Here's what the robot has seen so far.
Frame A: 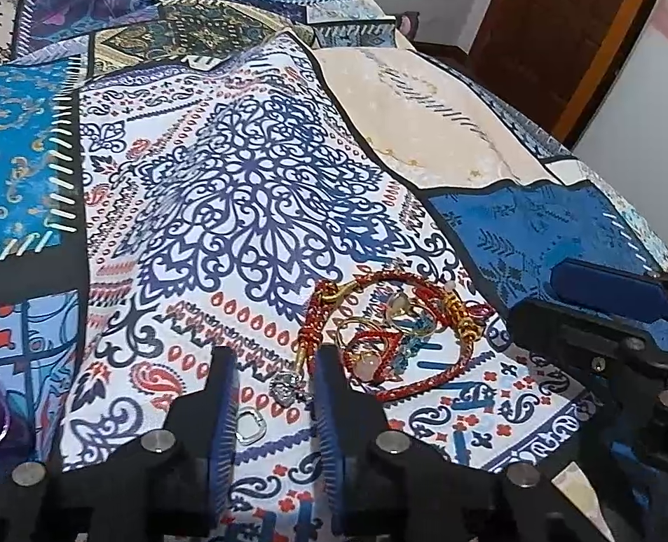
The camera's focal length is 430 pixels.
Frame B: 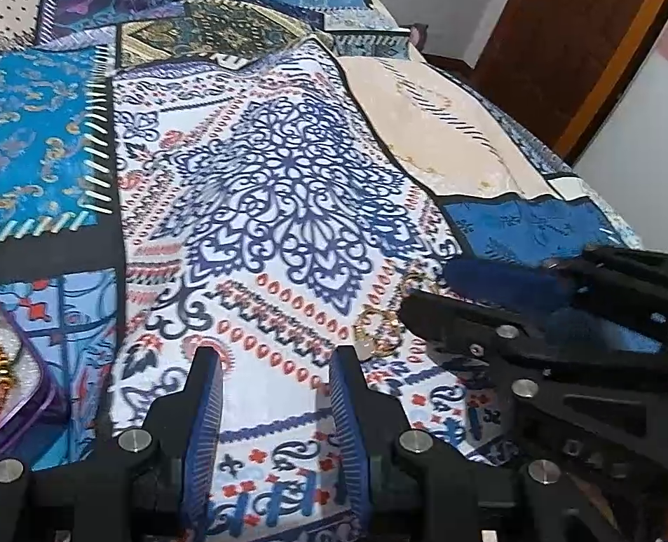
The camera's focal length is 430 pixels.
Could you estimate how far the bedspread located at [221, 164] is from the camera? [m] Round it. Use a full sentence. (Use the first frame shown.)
In camera coordinates, the bedspread located at [221, 164] has a depth of 0.18 m.
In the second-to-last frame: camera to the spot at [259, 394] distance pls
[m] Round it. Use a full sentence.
The depth of the spot at [259, 394] is 0.13 m.
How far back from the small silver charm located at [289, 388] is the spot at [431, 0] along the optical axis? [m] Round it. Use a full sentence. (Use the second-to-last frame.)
The depth gap between the small silver charm located at [289, 388] and the farther spot at [431, 0] is 1.60 m.
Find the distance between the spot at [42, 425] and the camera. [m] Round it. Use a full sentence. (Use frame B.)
From where the picture was taken, the spot at [42, 425] is about 0.12 m away.
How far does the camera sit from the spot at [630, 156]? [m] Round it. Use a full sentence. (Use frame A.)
The spot at [630, 156] appears at a camera distance of 0.97 m.
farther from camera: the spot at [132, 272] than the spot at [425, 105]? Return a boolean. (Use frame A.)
false
